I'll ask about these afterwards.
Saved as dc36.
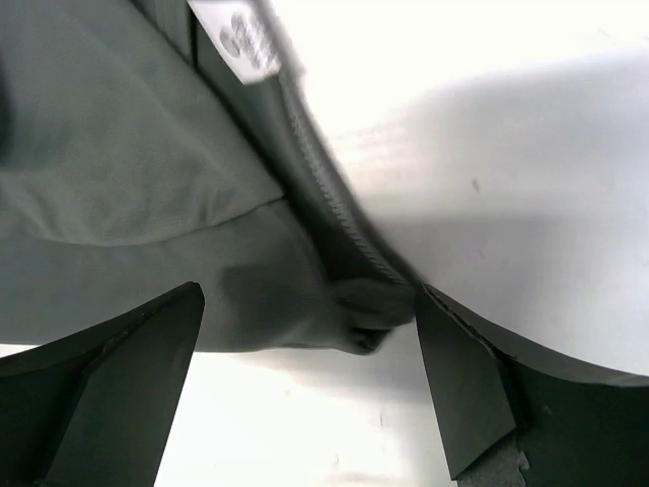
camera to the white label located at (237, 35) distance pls ~0.135 metres
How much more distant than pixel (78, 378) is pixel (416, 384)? ~0.112 metres
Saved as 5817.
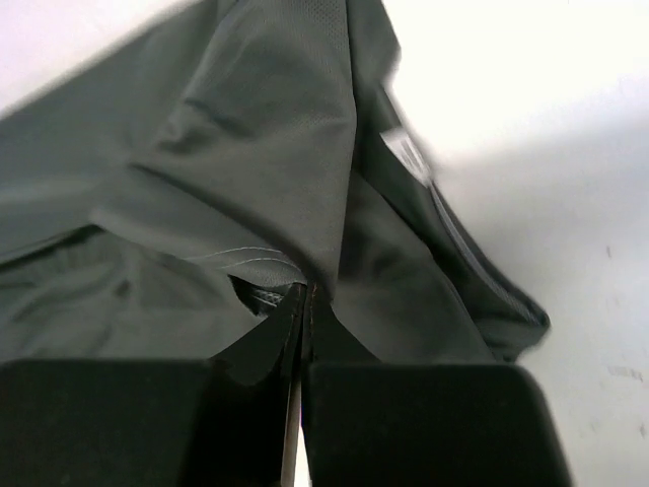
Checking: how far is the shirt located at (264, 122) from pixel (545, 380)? ~0.203 metres
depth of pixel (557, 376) ~0.213 metres
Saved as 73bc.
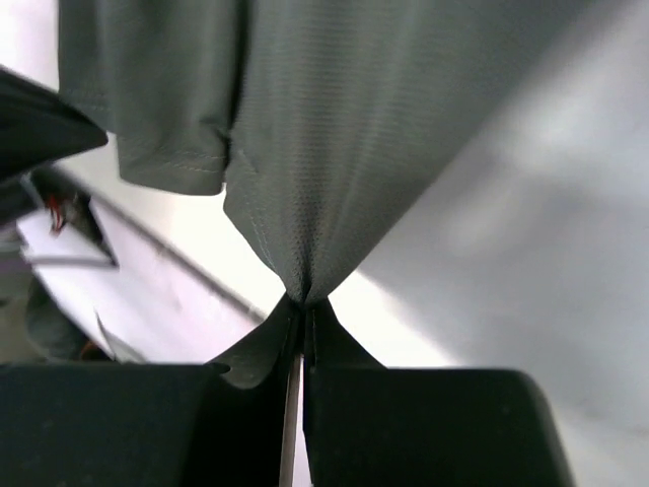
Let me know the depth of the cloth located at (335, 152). ~0.132 metres
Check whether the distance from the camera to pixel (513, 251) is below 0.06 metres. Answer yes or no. no
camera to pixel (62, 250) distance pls ~0.564 metres
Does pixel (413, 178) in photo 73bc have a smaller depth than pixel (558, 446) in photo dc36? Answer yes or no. no
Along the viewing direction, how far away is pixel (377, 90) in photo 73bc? ~0.124 metres
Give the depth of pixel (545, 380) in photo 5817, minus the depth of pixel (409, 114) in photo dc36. 0.080 metres
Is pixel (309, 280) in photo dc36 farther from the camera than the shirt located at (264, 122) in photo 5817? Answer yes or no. no
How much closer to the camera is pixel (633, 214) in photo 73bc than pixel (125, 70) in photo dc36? 0.043 metres
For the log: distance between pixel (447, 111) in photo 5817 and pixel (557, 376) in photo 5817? ~0.153 metres
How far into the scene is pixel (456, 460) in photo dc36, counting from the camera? ~0.106 metres
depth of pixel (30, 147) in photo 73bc ~0.182 metres
